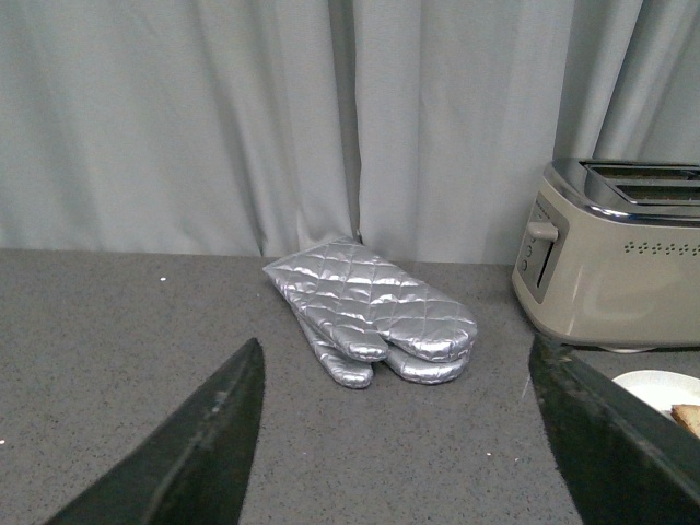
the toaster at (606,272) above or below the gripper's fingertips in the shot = Above
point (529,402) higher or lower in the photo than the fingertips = Lower
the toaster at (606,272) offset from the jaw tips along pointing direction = 12.4 in
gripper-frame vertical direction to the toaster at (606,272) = Down
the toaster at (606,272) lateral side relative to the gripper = Right
